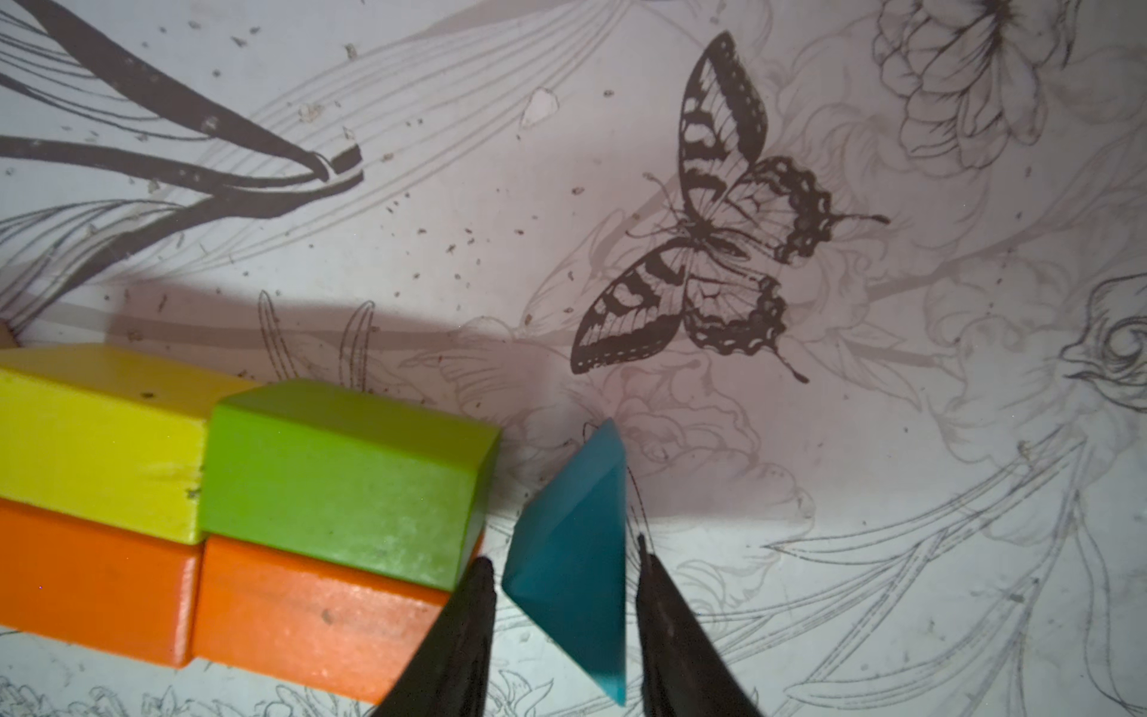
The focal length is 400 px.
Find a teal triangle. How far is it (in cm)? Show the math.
Pixel: (570, 560)
Endpoints: (506, 561), (625, 562)
Span in the image = √((625 - 506)² + (562 - 561)²) = 119 px
True span ≈ 2.8 cm
Distance = focal length · true span / span in the image = 400 · 2.8 / 119 = 9.4 cm
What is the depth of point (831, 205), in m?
0.110
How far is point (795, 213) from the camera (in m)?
0.111
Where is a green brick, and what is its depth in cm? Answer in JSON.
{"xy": [349, 479], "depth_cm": 9.0}
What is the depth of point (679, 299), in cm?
11.4
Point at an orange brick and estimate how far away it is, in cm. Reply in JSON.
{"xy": [310, 615], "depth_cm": 9.3}
